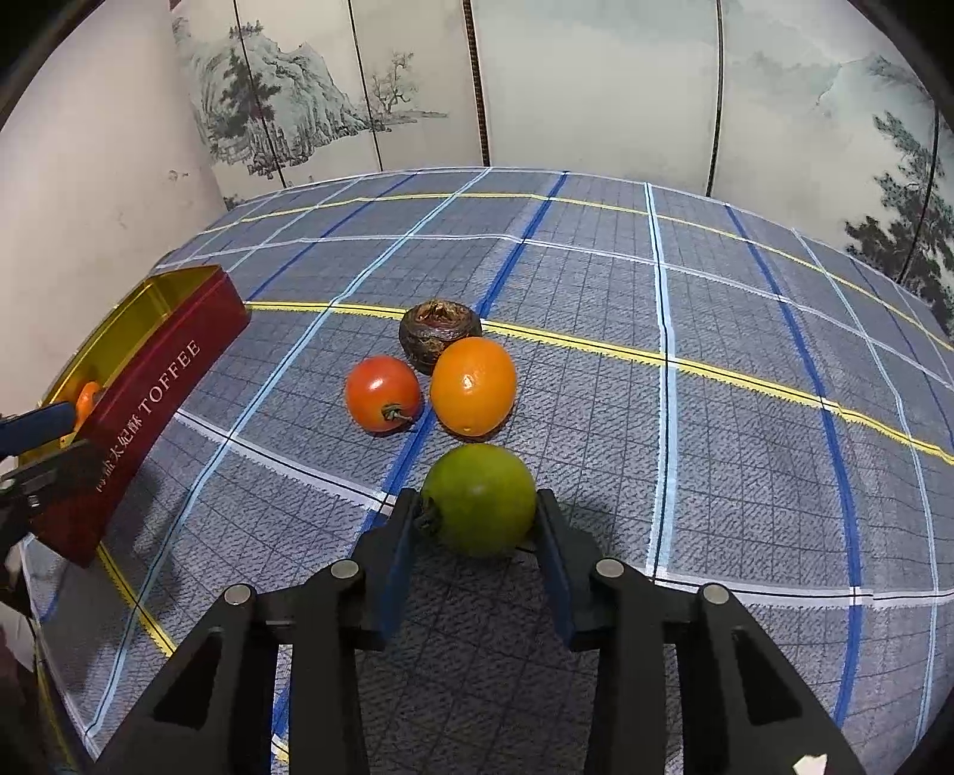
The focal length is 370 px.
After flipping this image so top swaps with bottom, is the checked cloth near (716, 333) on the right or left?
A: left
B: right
B

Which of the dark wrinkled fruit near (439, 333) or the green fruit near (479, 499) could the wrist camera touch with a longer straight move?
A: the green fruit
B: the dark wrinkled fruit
B

